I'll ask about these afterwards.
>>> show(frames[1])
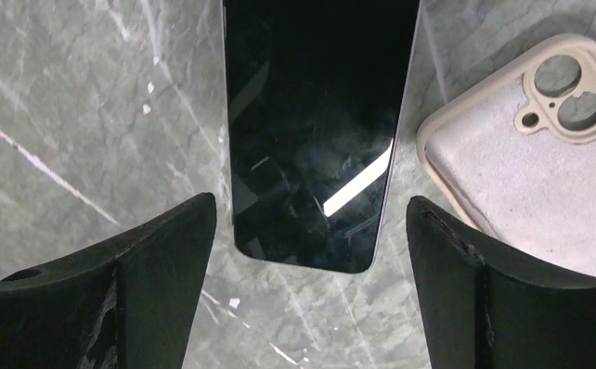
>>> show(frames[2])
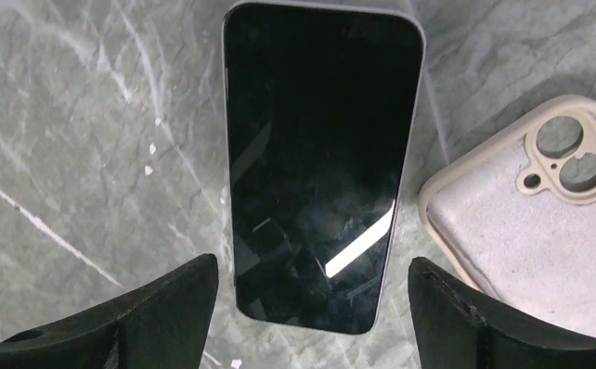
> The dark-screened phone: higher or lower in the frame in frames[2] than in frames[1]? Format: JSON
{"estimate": "lower"}
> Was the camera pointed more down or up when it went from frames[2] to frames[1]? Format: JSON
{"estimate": "down"}
